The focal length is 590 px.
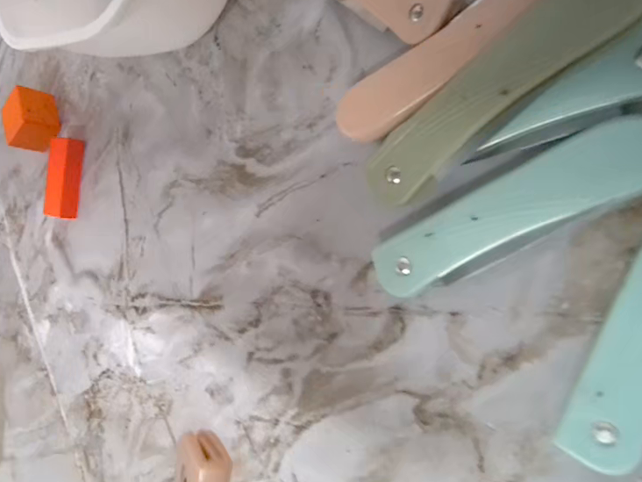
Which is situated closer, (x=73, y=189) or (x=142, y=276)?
(x=142, y=276)

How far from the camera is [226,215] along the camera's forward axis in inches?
11.47

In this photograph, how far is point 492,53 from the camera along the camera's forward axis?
0.199 meters

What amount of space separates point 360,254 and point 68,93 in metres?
0.261

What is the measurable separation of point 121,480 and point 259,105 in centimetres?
21.8

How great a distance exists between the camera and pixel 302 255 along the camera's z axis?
0.861 ft

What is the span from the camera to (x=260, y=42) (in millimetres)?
285

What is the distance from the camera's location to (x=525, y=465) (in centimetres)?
20.4

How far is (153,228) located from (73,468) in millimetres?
167

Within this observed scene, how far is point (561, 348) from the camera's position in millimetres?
201

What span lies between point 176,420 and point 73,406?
108 millimetres

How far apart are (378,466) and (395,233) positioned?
8.4 cm

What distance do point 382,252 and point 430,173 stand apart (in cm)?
3.4

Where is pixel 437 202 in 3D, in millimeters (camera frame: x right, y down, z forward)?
(40, -12, 228)

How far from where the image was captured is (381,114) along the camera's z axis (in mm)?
231

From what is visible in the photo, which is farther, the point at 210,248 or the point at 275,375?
the point at 210,248

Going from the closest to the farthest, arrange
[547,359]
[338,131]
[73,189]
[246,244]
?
1. [547,359]
2. [338,131]
3. [246,244]
4. [73,189]

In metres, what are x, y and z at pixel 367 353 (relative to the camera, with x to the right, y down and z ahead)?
(0.016, 0.042, 0.241)

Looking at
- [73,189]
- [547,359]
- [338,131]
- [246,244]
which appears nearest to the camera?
[547,359]

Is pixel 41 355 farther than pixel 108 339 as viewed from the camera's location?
Yes

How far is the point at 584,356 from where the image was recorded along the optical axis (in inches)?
7.77

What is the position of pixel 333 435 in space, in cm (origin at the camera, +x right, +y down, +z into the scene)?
(0.3, 7.6, 24.7)

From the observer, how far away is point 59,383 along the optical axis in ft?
1.243
